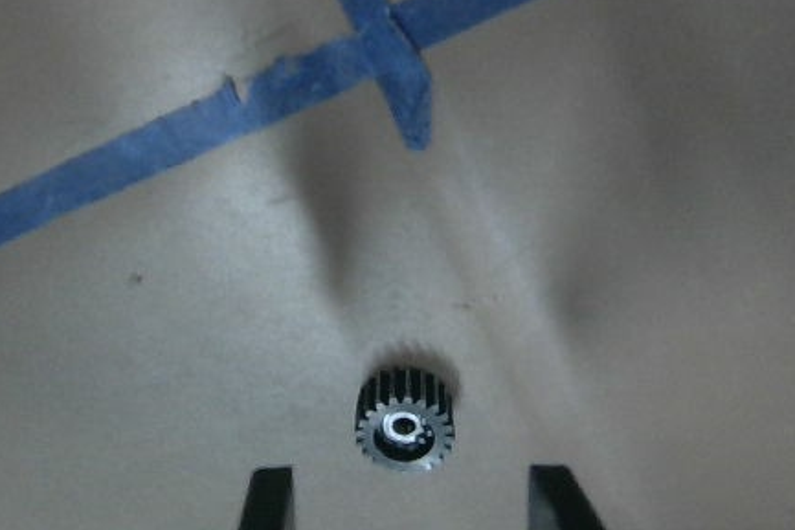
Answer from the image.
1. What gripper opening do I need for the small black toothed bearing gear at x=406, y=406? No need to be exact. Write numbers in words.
twenty-one millimetres
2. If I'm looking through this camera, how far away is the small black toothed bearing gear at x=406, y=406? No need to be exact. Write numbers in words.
one hundred eighty-two millimetres
